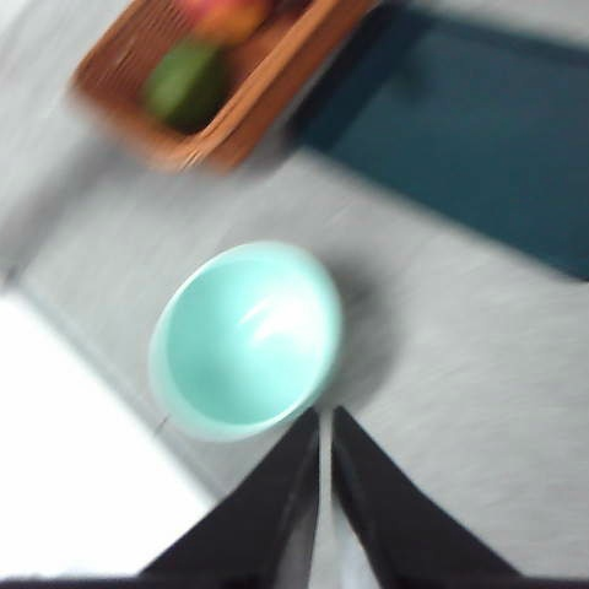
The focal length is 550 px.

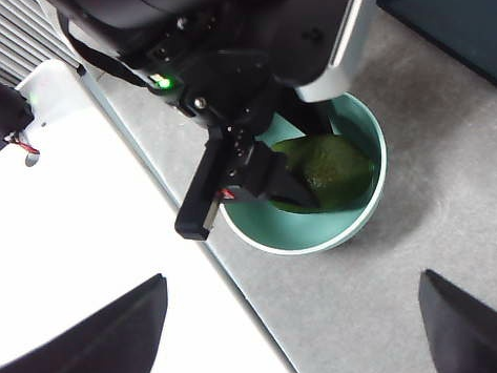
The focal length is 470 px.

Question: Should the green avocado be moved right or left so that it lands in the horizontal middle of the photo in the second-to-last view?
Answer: Right.

